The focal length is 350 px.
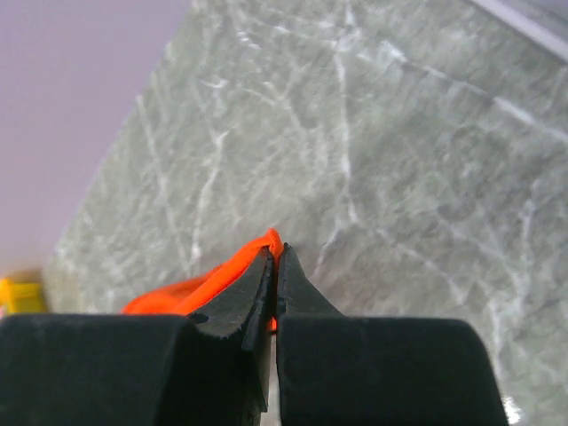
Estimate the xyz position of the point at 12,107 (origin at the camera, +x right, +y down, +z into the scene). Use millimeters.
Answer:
(-371, -139, 460)

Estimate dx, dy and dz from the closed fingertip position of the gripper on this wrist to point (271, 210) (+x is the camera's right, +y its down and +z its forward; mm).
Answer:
(-16, -19, 218)

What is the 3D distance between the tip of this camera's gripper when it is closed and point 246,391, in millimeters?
89

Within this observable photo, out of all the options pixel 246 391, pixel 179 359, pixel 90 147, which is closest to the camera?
pixel 179 359

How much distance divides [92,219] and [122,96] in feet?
0.720

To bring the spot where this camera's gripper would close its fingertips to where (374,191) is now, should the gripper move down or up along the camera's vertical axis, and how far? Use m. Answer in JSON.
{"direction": "up", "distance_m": 0.036}

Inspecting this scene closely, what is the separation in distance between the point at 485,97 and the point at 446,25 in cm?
7.0

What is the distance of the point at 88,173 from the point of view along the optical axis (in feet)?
1.954

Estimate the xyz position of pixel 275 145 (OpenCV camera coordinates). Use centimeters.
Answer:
(-1.6, -7.0, 36.9)

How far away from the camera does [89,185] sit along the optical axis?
0.610 m

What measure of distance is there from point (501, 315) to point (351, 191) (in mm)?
149

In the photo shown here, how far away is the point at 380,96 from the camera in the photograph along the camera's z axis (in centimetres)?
30.3

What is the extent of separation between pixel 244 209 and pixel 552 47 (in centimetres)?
29.8

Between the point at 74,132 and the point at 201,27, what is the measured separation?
25.6 centimetres

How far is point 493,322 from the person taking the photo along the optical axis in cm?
24.4

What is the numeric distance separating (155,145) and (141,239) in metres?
0.138

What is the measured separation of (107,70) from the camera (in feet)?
1.594

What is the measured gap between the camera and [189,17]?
1.544 ft

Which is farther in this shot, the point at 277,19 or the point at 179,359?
the point at 277,19

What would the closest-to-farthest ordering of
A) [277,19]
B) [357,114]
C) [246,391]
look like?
1. [246,391]
2. [357,114]
3. [277,19]

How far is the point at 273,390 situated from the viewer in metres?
0.060

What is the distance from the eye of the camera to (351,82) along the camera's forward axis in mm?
321

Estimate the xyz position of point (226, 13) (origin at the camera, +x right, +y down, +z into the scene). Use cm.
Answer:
(-7.9, -24.4, 42.7)

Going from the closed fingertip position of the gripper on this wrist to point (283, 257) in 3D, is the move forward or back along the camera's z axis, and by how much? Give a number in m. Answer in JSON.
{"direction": "back", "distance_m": 0.021}

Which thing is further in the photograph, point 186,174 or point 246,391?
point 186,174

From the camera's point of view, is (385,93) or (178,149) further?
(178,149)

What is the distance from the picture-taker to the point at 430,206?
0.274 meters
